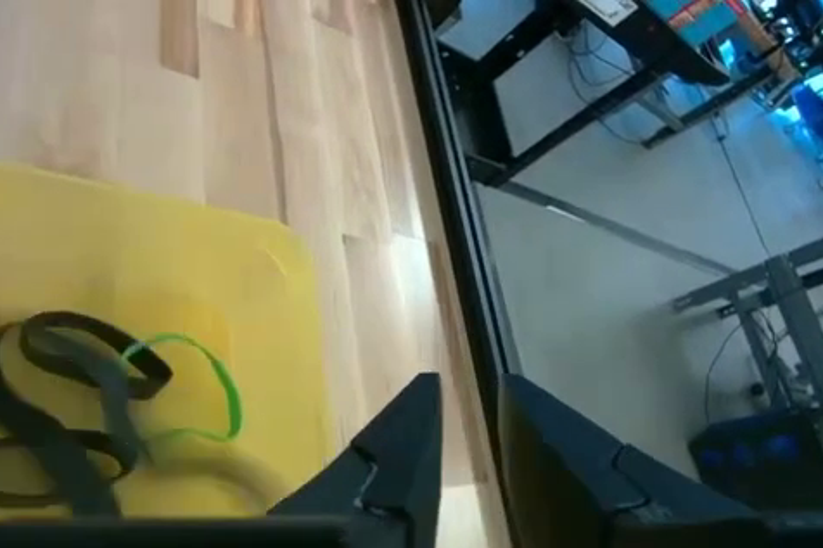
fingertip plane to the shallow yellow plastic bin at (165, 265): 14.6 centimetres.
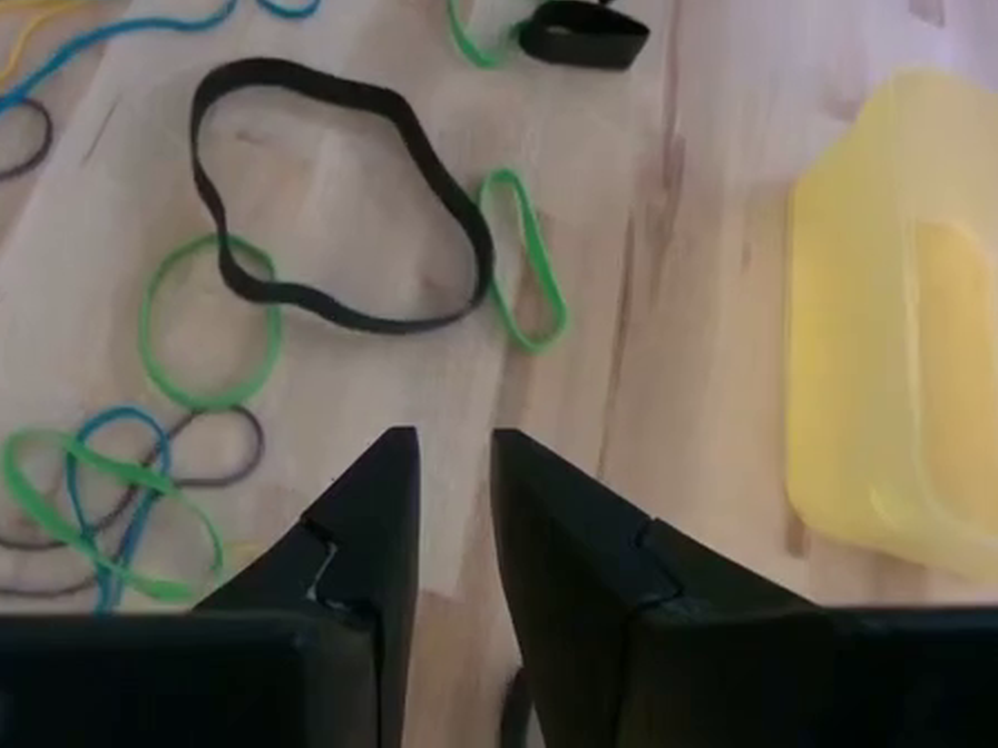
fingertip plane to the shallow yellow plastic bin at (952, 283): 23.1 centimetres.
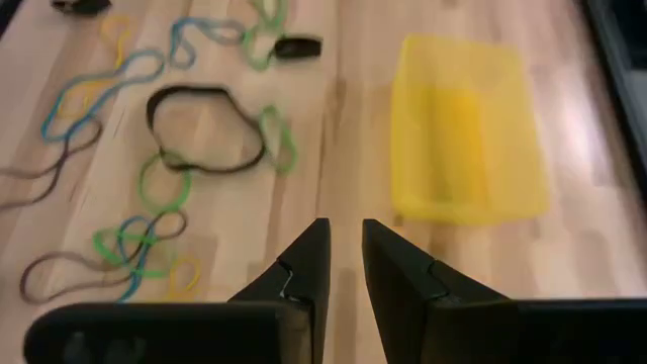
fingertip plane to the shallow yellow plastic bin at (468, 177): 23.6 centimetres.
